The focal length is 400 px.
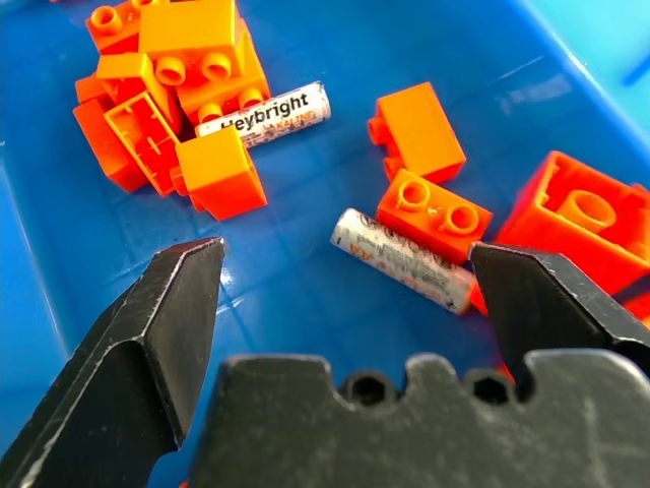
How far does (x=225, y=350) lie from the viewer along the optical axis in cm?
12.7

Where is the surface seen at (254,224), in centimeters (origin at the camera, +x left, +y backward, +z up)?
(2.2, -13.8, 0.7)

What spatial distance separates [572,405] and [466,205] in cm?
7.4

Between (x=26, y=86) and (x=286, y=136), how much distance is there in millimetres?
109

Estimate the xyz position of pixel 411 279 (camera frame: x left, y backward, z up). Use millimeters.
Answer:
(-28, -122, -11)

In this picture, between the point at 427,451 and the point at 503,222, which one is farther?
the point at 503,222

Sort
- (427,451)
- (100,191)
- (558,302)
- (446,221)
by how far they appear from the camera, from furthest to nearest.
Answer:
(100,191) → (446,221) → (558,302) → (427,451)

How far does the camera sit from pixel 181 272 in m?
0.075

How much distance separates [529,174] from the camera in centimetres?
13.7

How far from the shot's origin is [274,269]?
0.437 ft

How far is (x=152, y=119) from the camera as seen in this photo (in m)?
0.125

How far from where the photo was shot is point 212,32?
0.408 ft

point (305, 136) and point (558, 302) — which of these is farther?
point (305, 136)

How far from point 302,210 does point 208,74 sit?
5.4 centimetres

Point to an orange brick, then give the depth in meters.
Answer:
(436, 217), 0.118 meters

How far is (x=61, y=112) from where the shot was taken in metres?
0.155

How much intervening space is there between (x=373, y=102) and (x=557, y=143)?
66 millimetres

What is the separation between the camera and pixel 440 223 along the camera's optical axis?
0.117m
